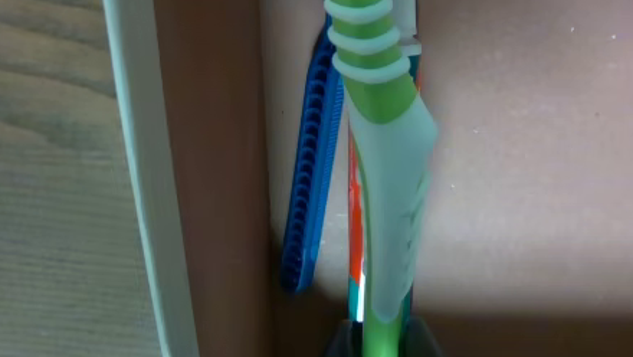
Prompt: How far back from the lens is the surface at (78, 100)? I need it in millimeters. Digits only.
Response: 164

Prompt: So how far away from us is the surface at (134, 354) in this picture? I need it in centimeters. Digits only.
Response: 20.4

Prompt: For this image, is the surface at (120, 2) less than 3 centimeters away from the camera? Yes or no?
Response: no

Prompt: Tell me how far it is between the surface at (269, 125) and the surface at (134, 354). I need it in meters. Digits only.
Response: 0.117

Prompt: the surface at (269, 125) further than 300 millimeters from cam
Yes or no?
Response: no

